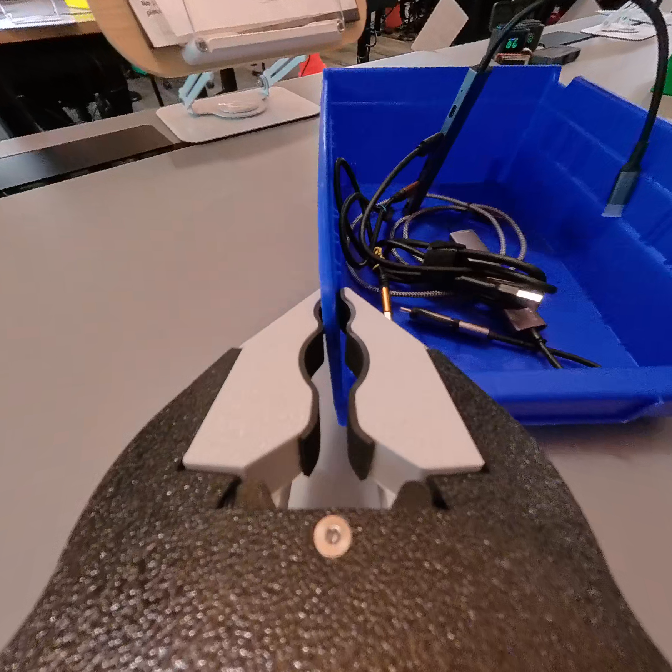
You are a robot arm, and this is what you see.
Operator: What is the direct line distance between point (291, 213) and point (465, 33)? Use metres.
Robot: 3.649 metres.
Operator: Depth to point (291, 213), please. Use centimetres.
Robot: 31.0 centimetres.
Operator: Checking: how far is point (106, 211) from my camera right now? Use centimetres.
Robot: 31.1 centimetres.
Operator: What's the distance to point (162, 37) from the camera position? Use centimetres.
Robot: 29.0 centimetres.
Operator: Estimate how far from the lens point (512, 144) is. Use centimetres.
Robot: 30.5 centimetres.
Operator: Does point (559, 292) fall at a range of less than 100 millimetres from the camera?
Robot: No.
